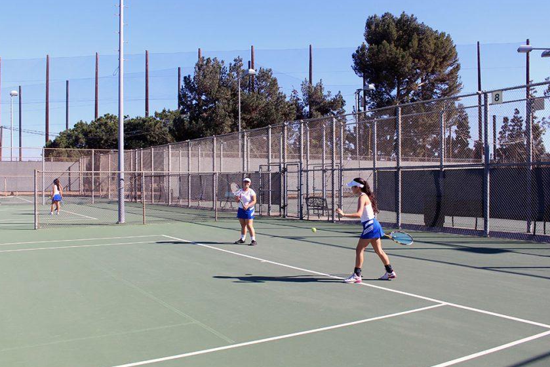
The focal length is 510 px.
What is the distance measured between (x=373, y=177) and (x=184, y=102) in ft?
106

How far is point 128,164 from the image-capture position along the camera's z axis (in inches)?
1549

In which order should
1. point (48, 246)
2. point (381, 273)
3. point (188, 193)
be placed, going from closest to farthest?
point (381, 273), point (48, 246), point (188, 193)

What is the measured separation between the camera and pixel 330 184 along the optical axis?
25893 millimetres

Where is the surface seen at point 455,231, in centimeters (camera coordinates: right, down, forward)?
(542, 145, 1539)

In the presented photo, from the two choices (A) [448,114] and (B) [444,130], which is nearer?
(B) [444,130]

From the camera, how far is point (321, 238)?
14602 millimetres

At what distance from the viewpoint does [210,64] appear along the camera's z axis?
153ft

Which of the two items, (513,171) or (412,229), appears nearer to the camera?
(513,171)

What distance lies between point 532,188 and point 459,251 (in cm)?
322

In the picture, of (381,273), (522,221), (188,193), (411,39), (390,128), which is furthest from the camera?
(411,39)

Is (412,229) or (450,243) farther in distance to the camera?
(412,229)

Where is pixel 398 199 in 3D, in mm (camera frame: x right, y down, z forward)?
(4117, 534, 17018)

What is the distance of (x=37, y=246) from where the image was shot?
13.4 m

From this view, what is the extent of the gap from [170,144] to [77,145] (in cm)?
3246

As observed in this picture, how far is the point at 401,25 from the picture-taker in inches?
1787

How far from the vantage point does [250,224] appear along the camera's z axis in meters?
12.9

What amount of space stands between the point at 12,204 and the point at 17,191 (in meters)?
13.8

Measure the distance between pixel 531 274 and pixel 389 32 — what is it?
39.0m

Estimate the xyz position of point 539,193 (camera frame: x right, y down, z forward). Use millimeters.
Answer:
(6861, 247, 13262)

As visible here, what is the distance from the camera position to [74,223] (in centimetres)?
1941

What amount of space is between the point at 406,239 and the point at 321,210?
14124 millimetres

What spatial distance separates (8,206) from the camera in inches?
1268
